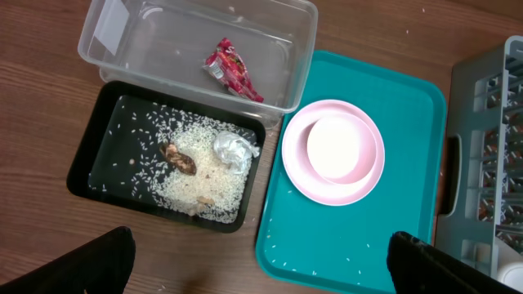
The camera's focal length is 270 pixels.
**Starting from the middle of the photo, should the arm slide left or right to touch the bowl near [340, 141]?
[1] right
[2] left**
1

**Does hugging the left side of the frame give less or more clearance from the bowl near [340, 141] than hugging the right side?
[1] less
[2] more**
2

